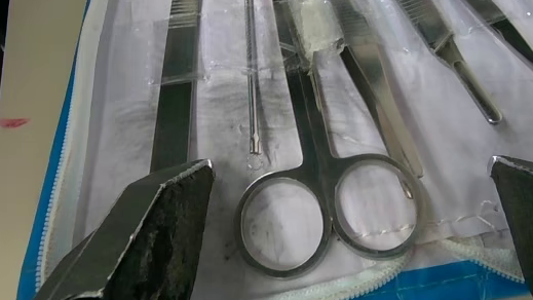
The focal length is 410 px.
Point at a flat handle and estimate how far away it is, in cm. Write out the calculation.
Pixel: (179, 58)
Edge pixels: (165, 48), (197, 52)
Size in the image = sqrt((197 - 165)^2 + (52 - 48)^2) = 32 px
Actual size: about 1.1 cm
Distance from the camera = focal length * actual size / size in the image = 410 * 1.1 / 32 = 14.1 cm
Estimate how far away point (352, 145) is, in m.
0.111
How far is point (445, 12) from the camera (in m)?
0.135
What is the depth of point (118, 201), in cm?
7.0
